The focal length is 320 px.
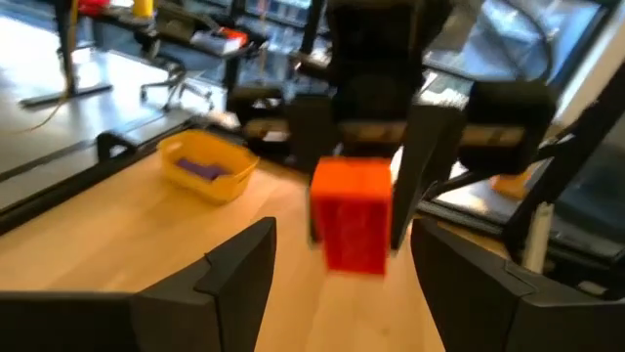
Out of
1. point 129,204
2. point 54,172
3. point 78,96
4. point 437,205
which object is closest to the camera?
point 129,204

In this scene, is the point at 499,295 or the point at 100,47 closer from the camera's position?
the point at 499,295

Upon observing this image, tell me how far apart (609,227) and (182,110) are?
11.059 feet

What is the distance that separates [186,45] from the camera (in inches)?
74.23

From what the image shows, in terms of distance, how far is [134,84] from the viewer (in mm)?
3333

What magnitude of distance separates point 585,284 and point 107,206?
0.89 metres

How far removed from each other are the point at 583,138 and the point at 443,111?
1.712 ft

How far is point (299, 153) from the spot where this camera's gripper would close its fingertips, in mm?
114

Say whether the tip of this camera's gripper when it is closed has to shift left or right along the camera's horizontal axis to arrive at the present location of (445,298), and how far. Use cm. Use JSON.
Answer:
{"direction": "right", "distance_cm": 2.4}

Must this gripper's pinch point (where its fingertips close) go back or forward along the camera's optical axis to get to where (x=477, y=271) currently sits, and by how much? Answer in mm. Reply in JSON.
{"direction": "back", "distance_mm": 41}

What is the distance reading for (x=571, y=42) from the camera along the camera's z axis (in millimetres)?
2834

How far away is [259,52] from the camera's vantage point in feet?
7.82

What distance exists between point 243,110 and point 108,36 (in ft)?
14.28

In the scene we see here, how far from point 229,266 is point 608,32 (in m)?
3.63

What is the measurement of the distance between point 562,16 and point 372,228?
12.322 feet

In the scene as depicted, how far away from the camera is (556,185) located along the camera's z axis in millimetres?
572

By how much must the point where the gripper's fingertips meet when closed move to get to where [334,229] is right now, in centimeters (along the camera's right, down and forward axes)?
(-0.2, 0.2, 2.1)

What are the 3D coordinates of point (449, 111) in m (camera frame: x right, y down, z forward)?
(0.073, -0.036, 0.170)

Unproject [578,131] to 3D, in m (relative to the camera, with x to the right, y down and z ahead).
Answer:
(0.442, -0.080, 0.524)

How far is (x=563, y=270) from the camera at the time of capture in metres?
0.64

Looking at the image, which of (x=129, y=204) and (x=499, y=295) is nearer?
(x=499, y=295)

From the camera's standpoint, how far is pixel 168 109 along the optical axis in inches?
120.03

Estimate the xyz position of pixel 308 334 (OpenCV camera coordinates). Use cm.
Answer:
(-0.9, 18.6, 37.5)

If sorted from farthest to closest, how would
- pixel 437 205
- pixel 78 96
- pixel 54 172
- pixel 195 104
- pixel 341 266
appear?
1. pixel 195 104
2. pixel 78 96
3. pixel 54 172
4. pixel 437 205
5. pixel 341 266

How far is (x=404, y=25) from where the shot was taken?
18.1 centimetres

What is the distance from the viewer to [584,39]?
2770 mm

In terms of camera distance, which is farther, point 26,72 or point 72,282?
point 26,72
